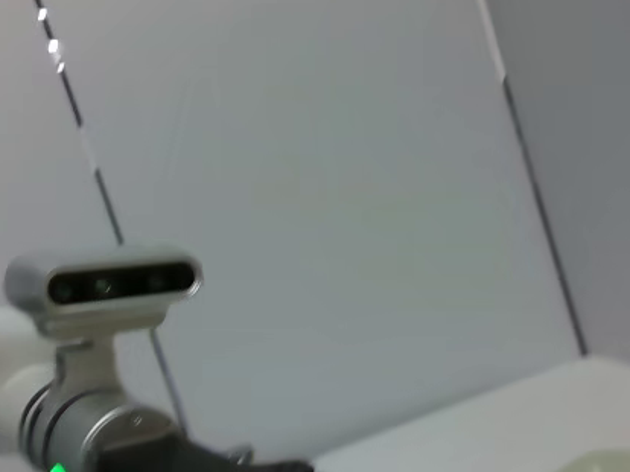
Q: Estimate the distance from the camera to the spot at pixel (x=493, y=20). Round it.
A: 91 centimeters
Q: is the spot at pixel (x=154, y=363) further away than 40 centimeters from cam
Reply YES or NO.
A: YES
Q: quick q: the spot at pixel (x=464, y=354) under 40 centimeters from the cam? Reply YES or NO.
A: NO
